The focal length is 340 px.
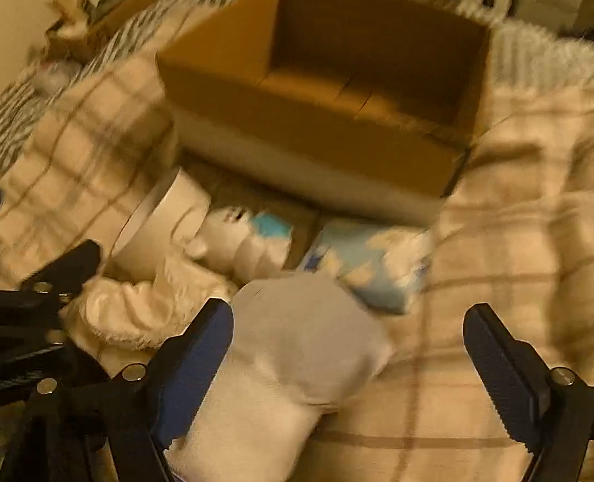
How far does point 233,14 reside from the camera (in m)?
0.248

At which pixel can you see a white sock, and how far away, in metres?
[289, 361], 0.132 metres

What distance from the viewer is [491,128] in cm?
25.7

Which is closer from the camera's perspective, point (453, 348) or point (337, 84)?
point (453, 348)

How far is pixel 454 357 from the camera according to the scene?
0.148 m

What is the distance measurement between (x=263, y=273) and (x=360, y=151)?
94mm

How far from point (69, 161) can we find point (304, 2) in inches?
11.05

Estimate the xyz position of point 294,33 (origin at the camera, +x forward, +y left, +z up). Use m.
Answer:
(0.322, 0.010, 0.225)

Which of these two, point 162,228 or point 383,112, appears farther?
point 383,112

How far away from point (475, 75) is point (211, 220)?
0.778 feet

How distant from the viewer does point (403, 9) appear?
25.2 cm

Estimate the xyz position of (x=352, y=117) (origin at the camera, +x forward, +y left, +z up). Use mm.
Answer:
(167, -28, 65)

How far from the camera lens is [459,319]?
0.565 ft

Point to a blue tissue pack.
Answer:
(378, 267)

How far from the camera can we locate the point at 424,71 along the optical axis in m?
0.294

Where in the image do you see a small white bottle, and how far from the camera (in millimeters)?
(245, 239), 209 millimeters

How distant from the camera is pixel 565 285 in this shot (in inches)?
6.28

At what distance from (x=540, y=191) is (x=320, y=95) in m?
0.232

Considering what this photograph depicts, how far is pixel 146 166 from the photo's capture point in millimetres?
287

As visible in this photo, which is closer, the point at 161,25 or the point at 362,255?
the point at 362,255
